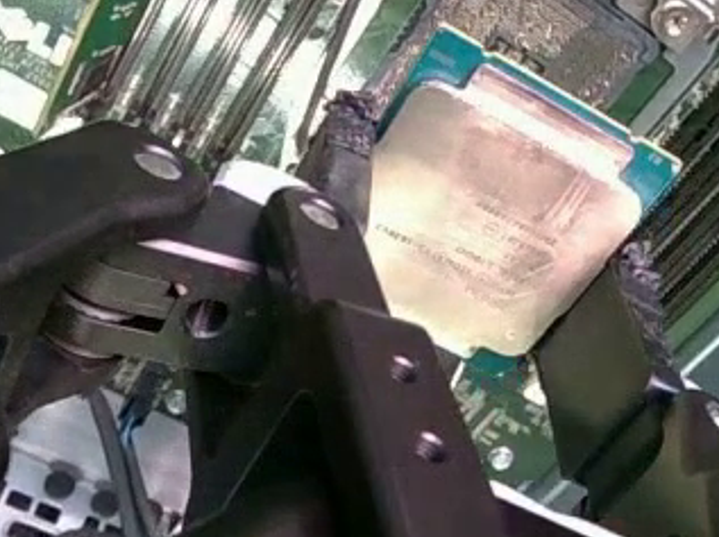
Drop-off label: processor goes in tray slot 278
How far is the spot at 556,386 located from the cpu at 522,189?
~3.3 centimetres

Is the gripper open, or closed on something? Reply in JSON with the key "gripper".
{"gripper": "closed"}

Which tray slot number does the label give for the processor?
Slot 278

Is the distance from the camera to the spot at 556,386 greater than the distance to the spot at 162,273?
yes

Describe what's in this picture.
A black robotic gripper holds a computer processor with a silvery metal lid above the inside of a computer with green circuit boards.

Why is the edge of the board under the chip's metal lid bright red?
It isn't red; it's blue-green.

